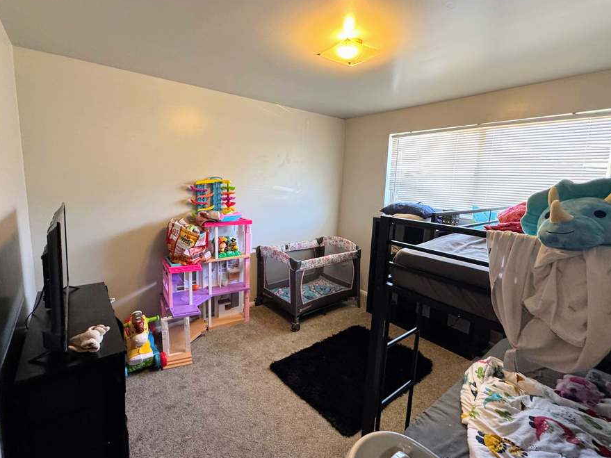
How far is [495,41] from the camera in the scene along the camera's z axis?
1.64 m

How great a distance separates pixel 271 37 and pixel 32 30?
1428 millimetres

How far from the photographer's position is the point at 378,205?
3.54 m

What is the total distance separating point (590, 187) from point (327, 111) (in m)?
2.82

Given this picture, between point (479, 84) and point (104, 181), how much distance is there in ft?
10.5

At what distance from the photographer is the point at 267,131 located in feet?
10.0

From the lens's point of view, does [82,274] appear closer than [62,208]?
No

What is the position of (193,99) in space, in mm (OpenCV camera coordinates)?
(-1056, -1215, 2506)

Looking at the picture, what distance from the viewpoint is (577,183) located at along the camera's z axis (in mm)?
976

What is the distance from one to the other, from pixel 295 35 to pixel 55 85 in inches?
70.4

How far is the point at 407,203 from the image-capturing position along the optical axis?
291 cm

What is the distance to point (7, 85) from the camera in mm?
1523

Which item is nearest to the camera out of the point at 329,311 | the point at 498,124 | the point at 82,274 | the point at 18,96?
the point at 18,96

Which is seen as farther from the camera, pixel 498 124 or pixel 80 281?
pixel 498 124

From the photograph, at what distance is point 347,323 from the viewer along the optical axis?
3.03m

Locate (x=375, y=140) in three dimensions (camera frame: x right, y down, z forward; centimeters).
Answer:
(85, -111, 348)

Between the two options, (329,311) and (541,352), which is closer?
(541,352)

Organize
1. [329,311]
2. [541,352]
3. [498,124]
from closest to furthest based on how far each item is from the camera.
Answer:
[541,352] → [498,124] → [329,311]

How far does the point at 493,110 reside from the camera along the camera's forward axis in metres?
2.57

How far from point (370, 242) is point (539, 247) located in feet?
8.15

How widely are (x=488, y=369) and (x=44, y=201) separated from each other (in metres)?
3.04

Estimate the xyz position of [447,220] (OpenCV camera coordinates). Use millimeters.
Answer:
(1250, -82, 2598)

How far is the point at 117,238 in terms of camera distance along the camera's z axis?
2.30m
